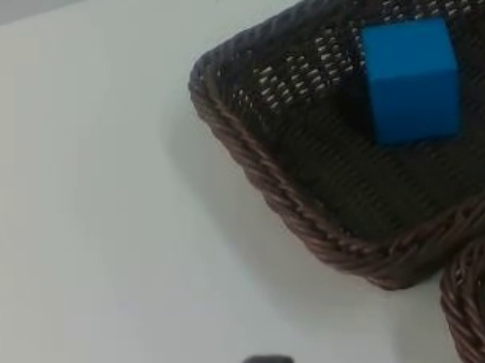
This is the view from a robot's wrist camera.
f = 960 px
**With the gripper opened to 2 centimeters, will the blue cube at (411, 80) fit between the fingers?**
no

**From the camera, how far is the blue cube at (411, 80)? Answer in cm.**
52.9 centimeters

